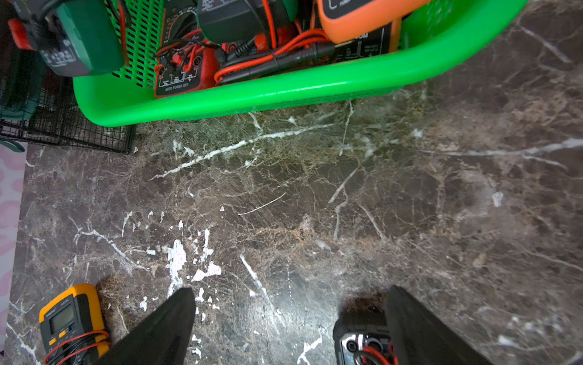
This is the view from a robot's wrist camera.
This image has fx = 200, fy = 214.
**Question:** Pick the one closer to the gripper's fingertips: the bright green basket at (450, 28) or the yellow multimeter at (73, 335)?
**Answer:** bright green basket

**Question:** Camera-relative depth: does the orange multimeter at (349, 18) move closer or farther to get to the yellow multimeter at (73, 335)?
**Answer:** farther

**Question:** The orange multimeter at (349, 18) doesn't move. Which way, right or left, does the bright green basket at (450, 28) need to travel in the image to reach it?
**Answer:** left

